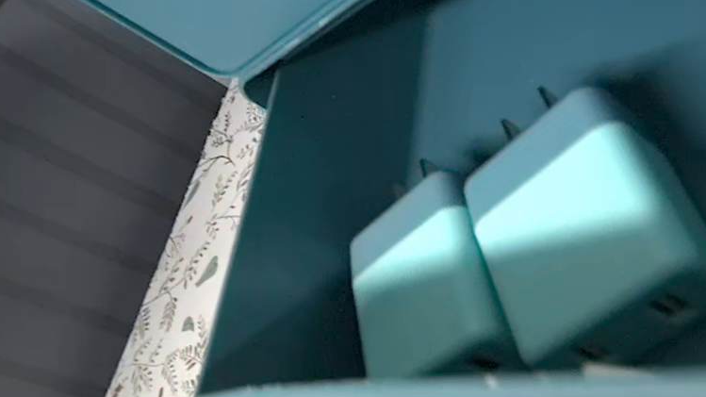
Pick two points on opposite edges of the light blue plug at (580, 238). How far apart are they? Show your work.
Real span ≈ 3.8 cm
Edge pixels: (496, 288), (679, 181)
Span in the image = √((679 - 496)² + (288 - 181)²) = 212 px
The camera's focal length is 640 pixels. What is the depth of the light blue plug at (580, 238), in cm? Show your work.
Distance = focal length × real span / span in the image = 640 × 3.8 / 212 = 11.5 cm
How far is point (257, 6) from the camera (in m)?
0.15
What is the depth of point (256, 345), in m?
0.14
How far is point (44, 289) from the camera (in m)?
0.56
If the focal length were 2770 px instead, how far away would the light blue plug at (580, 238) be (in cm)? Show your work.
Distance = focal length × real span / span in the image = 2770 × 3.8 / 212 = 49.7 cm
